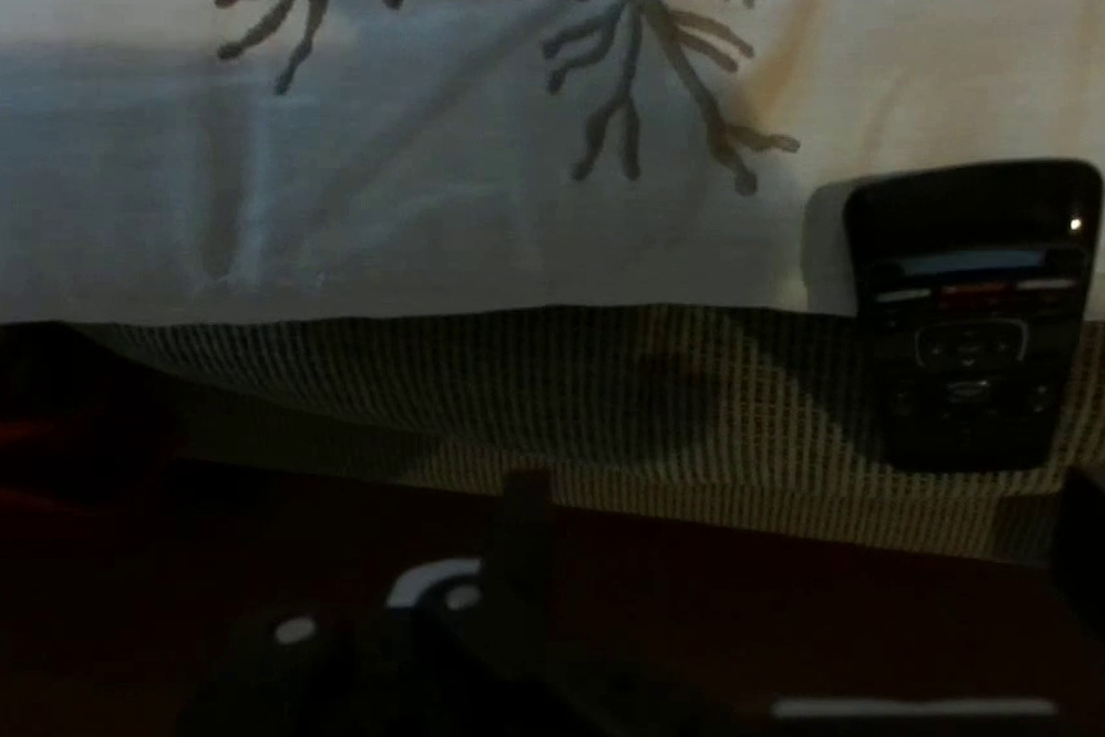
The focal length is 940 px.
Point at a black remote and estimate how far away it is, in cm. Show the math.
Position in the image: (968, 308)
Edge pixels: (865, 329), (1083, 310)
Span in the image = √((1083 − 865)² + (329 − 310)²) = 219 px
Physical span ≈ 5.0 cm
Distance from the camera = focal length × physical span ÷ span in the image = 940 × 5.0 ÷ 219 = 21.5 cm
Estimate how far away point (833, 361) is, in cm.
31.3
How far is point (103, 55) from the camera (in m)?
0.218
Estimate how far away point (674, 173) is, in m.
0.221
